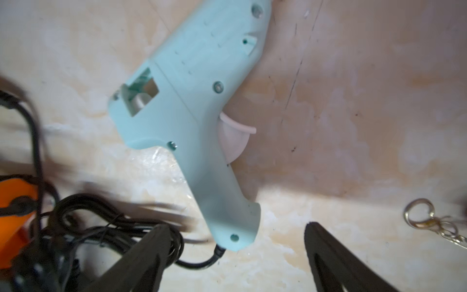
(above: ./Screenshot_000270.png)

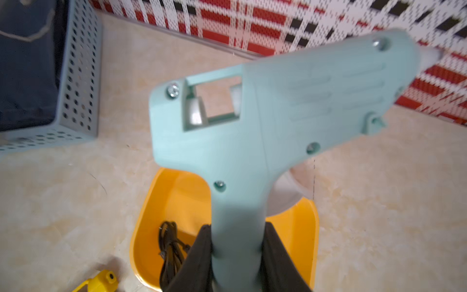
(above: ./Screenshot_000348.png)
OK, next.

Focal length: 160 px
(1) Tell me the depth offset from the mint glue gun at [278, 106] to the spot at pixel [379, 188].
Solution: 26.5 cm
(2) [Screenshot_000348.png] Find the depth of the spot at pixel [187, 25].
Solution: 39.6 cm
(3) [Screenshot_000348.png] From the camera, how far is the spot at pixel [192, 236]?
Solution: 28.1 cm
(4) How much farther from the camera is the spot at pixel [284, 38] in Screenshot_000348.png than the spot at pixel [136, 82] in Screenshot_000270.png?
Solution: 27.3 cm
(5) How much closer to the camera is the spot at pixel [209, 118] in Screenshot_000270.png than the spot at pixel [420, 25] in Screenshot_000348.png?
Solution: 18.3 cm
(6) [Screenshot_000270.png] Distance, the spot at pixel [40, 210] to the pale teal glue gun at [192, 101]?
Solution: 17.2 cm
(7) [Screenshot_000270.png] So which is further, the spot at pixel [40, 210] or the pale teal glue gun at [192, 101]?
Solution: the spot at pixel [40, 210]
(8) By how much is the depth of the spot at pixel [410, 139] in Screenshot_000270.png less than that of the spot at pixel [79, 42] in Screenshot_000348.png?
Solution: 18.4 cm
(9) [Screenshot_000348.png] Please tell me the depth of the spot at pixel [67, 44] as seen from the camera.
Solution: 26.6 cm
